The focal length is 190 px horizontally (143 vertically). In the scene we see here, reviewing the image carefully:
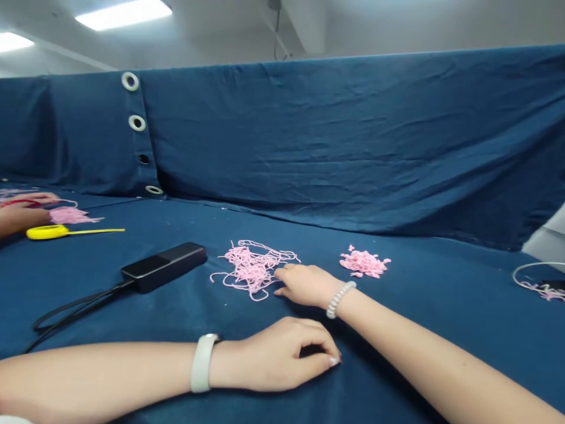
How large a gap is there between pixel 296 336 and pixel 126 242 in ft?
1.707

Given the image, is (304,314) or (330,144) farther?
(330,144)

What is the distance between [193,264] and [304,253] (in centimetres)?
25.9

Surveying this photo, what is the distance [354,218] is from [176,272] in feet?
1.837

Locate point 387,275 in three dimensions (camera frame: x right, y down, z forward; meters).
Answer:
(0.243, 0.193, 0.410)

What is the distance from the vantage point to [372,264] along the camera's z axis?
421mm

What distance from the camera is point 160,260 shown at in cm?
36.4

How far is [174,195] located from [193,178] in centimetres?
19.6

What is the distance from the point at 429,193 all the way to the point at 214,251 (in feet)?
2.224

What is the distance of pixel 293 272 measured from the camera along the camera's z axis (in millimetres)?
309

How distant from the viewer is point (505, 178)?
48.9 cm

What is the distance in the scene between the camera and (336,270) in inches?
16.55

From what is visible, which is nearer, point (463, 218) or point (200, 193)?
point (463, 218)

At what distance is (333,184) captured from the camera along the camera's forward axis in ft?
2.143

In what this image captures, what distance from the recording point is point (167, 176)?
88.9 centimetres

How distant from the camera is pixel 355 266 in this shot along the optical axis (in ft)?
1.378

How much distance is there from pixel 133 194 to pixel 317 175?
89.7cm

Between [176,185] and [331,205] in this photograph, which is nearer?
[331,205]

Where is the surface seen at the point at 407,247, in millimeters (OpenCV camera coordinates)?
(392, 146, 553)

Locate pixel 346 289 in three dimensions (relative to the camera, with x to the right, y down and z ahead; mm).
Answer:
(86, 138, 242)

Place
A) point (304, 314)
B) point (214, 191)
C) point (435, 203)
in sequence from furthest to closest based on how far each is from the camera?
point (214, 191) → point (435, 203) → point (304, 314)

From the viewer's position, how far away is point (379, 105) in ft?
1.651

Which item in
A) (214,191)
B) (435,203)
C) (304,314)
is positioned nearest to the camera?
(304,314)
